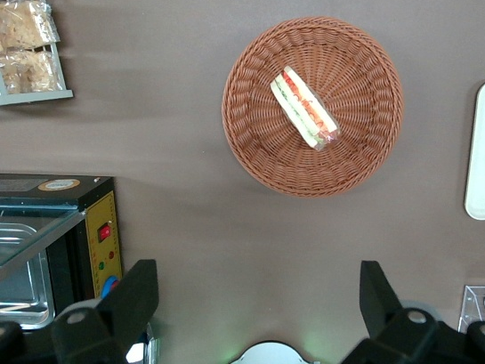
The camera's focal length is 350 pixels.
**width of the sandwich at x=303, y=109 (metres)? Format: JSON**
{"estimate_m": 0.052}

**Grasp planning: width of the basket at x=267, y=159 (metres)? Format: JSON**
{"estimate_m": 0.290}

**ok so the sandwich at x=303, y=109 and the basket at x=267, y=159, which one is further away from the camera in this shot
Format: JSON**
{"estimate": "basket"}

